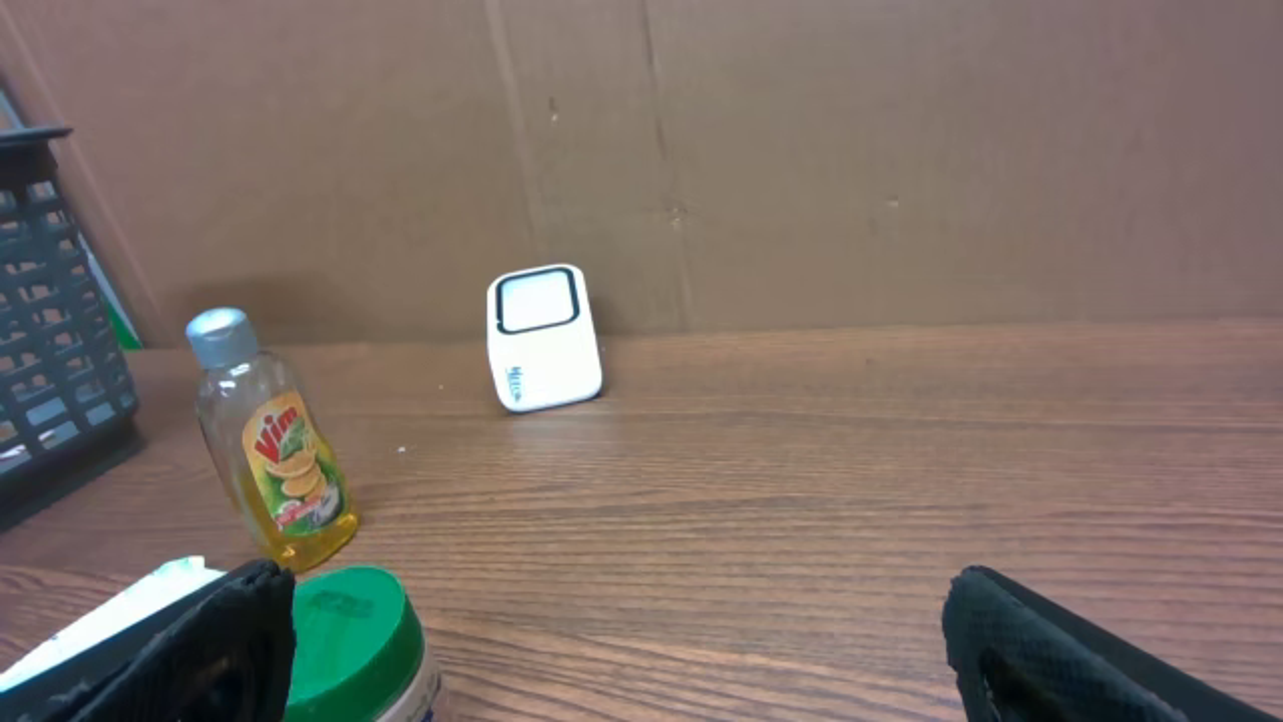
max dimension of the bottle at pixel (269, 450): 6 inches
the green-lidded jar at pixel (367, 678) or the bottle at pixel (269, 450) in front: The green-lidded jar
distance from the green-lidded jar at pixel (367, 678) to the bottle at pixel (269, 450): 8 inches
